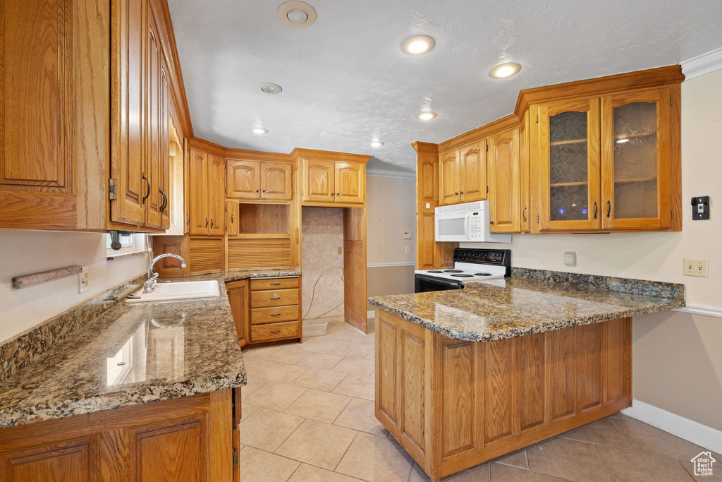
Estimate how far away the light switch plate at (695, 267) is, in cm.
192.5
